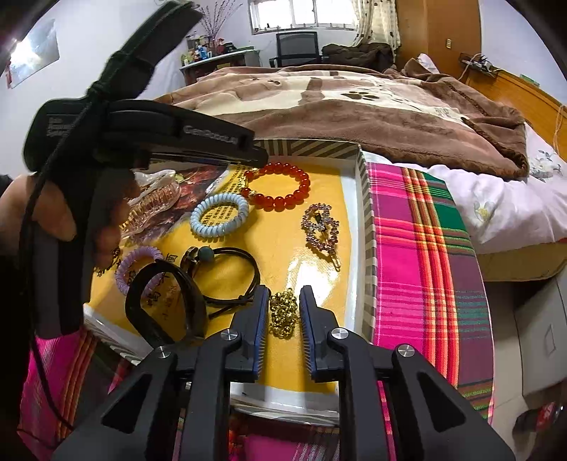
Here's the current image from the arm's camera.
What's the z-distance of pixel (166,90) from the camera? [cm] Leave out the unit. 148.8
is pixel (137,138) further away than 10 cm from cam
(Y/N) N.
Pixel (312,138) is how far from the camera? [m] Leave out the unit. 0.375
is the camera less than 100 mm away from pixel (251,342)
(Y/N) Y.
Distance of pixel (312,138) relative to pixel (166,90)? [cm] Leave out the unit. 200.1
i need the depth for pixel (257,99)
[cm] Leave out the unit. 61.6
